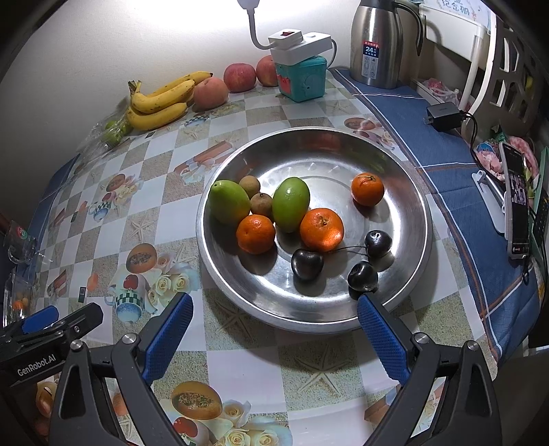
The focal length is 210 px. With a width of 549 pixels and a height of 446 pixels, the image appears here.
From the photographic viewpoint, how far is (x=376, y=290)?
6.56 inches

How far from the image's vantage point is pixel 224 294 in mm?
161

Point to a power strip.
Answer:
(302,49)

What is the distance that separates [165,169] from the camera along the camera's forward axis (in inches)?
11.59

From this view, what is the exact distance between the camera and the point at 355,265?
17.4 centimetres

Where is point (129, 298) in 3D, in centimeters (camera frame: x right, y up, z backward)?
(-17.2, -7.4, -20.0)

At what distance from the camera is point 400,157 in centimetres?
24.6

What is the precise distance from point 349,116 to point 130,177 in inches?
15.75

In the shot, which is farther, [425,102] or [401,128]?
[425,102]

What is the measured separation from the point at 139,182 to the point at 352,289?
0.345 metres

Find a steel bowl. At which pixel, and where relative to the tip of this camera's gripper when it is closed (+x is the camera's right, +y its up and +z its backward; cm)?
(403, 174), offset (14.5, 10.6, -6.8)

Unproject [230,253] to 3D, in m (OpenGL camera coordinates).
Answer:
(-0.042, -0.017, -0.205)

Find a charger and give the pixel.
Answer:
(443,115)

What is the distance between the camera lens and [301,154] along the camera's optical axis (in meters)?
0.256

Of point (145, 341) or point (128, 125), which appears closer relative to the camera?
point (145, 341)

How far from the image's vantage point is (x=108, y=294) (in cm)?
20.5

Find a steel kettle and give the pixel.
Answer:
(377, 41)

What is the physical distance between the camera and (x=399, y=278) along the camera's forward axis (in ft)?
0.521

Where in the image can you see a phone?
(516, 206)

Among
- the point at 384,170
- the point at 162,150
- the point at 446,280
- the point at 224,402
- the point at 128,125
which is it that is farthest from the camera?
the point at 128,125

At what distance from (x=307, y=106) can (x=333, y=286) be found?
0.316 m

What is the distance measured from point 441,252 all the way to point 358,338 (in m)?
0.135
